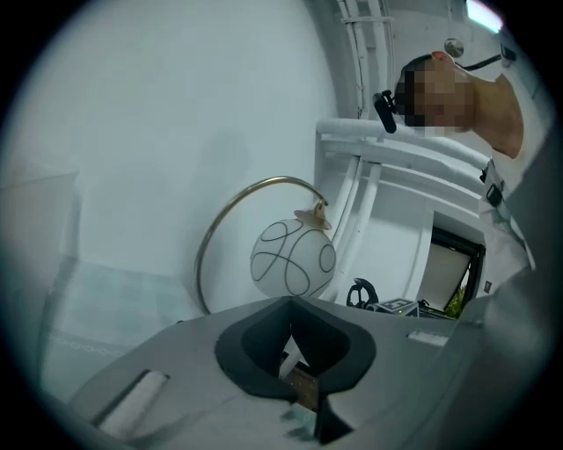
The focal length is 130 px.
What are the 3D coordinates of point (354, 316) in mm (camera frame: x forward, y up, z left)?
(61, -52, -41)

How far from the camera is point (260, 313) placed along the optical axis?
72mm

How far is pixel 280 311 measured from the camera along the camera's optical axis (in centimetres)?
8.1

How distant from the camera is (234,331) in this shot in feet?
0.17

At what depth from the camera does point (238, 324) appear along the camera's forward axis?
0.06 metres

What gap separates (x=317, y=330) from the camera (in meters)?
0.07

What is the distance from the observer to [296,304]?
8.6cm

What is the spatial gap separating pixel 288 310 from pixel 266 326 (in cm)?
2.6

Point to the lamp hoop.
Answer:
[198, 264]

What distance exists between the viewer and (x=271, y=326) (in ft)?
0.24

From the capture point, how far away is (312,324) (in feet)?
0.23

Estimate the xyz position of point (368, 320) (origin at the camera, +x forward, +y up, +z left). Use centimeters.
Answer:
(5.5, -5.2, -4.6)
